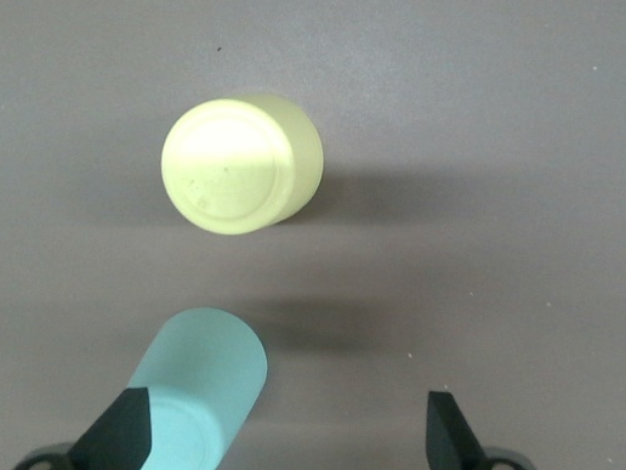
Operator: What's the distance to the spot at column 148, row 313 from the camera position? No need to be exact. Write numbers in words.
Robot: twelve inches
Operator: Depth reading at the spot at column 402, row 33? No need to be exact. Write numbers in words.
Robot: ten inches
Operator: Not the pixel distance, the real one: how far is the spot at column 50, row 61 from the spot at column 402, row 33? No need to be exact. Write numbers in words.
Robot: eight inches
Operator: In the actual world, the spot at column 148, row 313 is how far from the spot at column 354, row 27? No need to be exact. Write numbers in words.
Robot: eight inches
